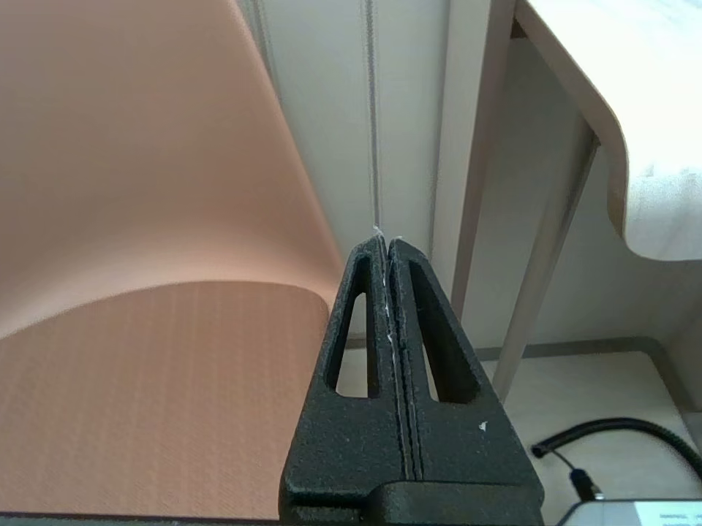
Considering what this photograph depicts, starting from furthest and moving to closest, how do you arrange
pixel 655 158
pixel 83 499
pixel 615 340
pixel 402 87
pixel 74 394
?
pixel 615 340 → pixel 402 87 → pixel 74 394 → pixel 83 499 → pixel 655 158

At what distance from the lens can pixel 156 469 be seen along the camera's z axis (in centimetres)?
39.7

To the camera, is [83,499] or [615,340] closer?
[83,499]

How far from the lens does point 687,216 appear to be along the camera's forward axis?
0.811 feet

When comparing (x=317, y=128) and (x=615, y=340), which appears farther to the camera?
(x=615, y=340)

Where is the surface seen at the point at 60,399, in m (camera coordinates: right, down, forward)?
(-0.281, 0.132, 0.450)

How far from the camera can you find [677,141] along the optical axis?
23.3cm

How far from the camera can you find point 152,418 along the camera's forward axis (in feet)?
1.409

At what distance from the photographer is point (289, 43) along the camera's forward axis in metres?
0.518

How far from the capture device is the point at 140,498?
384mm

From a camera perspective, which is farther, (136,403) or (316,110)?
(316,110)

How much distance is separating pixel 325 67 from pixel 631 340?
84.2cm

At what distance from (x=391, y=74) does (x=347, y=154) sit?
124mm

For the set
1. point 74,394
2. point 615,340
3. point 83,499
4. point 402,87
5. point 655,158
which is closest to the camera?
point 655,158

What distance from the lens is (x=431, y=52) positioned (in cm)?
52.8

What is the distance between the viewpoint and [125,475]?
0.395 m

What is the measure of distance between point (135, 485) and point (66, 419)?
10.3 cm

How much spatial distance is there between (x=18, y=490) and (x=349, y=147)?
0.503 metres

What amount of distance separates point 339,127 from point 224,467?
0.412 m

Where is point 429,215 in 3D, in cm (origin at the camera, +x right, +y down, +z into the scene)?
(12.0, -7.2, 72.4)

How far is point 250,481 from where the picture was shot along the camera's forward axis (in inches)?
15.28

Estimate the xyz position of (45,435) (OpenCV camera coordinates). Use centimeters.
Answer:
(-27.9, 15.7, 42.4)

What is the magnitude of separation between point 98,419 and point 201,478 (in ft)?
0.397
